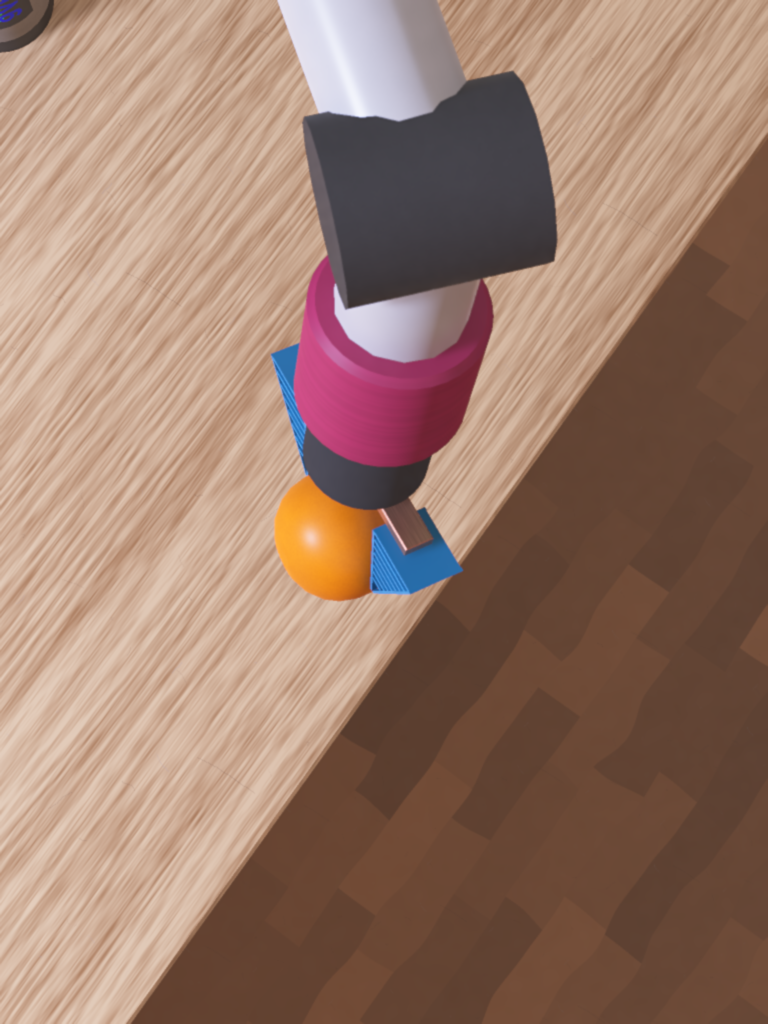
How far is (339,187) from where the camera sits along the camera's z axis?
0.580 meters

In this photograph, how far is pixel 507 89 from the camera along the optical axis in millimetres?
593

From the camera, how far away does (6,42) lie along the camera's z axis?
3.311ft

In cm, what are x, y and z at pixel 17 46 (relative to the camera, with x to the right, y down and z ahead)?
(-21.0, -26.6, 101.9)

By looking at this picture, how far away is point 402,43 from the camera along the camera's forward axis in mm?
589

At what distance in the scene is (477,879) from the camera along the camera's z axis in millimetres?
1855

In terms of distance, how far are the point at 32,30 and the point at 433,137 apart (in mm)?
503

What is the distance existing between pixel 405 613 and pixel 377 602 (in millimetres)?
17

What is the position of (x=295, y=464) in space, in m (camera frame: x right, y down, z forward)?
(-0.050, -0.027, 0.997)

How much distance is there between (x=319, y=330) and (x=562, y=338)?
0.368 meters

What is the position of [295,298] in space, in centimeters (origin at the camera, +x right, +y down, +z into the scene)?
(-5.0, -12.1, 101.0)

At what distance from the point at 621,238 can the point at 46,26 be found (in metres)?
0.353

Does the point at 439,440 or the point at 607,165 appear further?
the point at 607,165

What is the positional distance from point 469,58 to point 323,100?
17.78 inches

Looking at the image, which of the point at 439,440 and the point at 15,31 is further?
the point at 15,31

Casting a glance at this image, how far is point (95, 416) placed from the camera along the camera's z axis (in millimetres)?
997

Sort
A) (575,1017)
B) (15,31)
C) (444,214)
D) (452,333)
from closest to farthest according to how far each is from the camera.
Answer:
(444,214) < (452,333) < (15,31) < (575,1017)

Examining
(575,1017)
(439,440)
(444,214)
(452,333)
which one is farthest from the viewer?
(575,1017)

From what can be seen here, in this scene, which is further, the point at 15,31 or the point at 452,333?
the point at 15,31

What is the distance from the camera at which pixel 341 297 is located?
2.053 feet

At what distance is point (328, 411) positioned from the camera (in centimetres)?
69.6

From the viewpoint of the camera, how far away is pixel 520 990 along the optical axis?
6.044ft

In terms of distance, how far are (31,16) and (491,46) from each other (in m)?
0.263
